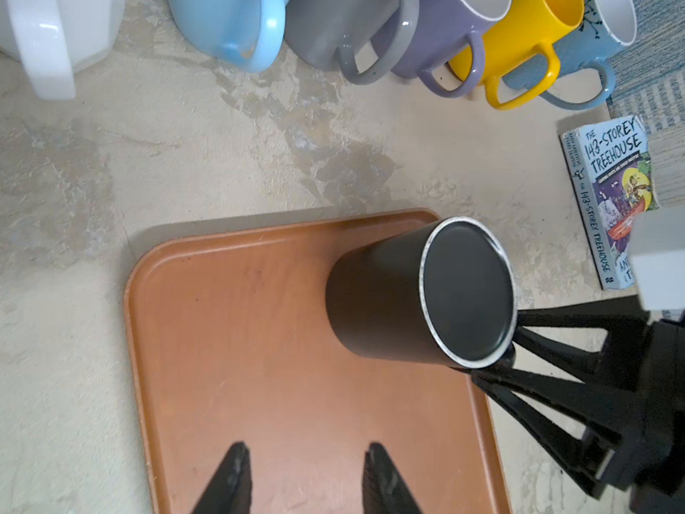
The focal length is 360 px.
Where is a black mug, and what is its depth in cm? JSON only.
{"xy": [421, 291], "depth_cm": 18.4}
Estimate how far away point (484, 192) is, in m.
0.378
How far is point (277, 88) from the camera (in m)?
0.280
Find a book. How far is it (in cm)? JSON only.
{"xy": [606, 147], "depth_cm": 46.6}
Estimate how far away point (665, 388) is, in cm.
16.3
